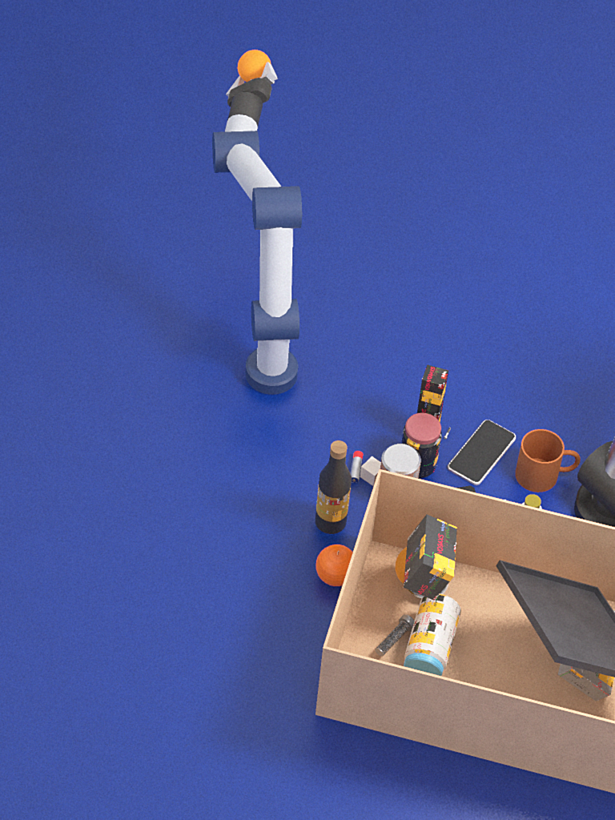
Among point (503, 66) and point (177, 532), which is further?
point (503, 66)

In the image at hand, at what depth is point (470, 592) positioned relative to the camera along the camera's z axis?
13.745 feet

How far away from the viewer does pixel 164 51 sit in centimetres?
506.1

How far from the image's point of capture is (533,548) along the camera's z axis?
4.137 m

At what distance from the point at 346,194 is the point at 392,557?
0.946 m

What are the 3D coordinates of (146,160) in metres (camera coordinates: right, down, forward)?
(-0.347, -0.536, 4.845)

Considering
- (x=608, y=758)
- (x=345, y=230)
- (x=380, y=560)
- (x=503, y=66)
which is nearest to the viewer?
(x=608, y=758)

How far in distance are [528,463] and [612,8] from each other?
4.690 feet

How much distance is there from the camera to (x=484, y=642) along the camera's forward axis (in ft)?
13.526

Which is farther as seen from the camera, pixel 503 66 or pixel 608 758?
pixel 503 66

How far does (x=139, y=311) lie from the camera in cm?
457.8

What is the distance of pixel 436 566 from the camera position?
13.095 ft

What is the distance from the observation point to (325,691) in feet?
12.938

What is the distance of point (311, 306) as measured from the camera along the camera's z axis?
4612 millimetres

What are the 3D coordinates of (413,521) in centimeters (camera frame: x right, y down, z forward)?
(19.6, 20.7, 417.1)

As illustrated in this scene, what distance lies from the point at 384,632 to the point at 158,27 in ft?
5.509

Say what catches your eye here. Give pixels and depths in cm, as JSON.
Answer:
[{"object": "battery", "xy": [356, 466], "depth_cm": 433.9}, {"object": "tray", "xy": [565, 617], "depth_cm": 395.0}]

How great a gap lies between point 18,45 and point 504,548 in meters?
1.721
